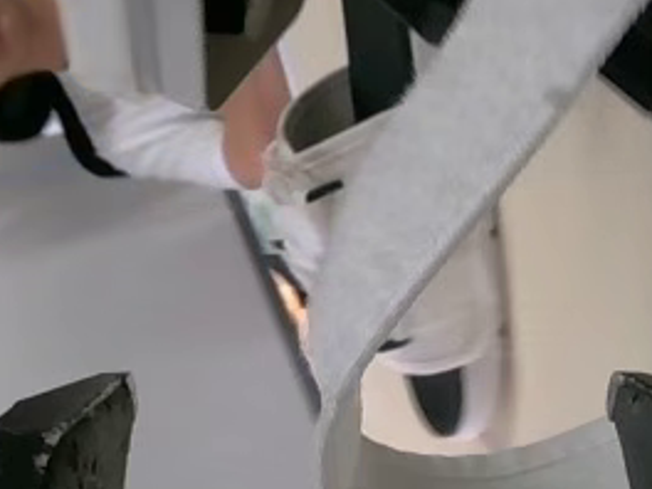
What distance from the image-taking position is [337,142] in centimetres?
32.0

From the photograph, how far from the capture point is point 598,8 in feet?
0.268

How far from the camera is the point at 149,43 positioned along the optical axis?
0.158 meters

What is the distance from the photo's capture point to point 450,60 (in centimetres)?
9.1

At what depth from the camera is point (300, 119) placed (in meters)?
0.373

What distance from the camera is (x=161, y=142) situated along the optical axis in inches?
41.00

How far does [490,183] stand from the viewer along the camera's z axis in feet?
0.279

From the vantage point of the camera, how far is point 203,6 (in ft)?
0.494

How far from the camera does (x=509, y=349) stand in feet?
1.166
